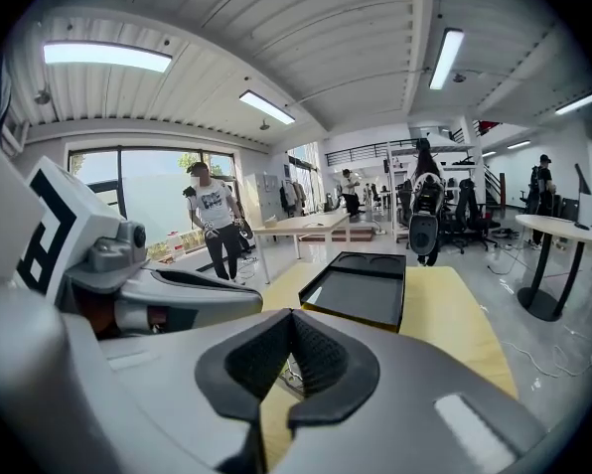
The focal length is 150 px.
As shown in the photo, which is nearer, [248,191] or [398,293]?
[398,293]

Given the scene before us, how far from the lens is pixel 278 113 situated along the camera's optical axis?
603.9cm

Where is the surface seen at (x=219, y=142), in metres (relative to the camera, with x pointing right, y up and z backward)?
(-5.209, 6.447, -8.599)

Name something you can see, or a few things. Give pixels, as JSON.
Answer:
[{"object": "container", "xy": [362, 289]}]

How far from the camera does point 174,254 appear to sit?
6721 millimetres

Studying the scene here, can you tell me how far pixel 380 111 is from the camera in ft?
24.375

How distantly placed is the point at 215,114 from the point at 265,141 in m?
5.522

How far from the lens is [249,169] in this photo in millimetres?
10995

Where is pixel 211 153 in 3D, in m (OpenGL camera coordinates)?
(-5.986, 5.934, -9.020)

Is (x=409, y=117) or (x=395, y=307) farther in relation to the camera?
(x=409, y=117)

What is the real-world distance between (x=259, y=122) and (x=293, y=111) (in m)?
2.315

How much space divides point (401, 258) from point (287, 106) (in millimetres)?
9143

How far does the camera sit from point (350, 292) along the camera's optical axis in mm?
884

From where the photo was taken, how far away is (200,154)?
8.267 m

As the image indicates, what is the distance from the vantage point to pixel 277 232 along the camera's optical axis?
4.747m

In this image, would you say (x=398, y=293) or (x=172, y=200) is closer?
(x=398, y=293)

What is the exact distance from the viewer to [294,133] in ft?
34.643

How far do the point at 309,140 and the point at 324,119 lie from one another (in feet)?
6.892
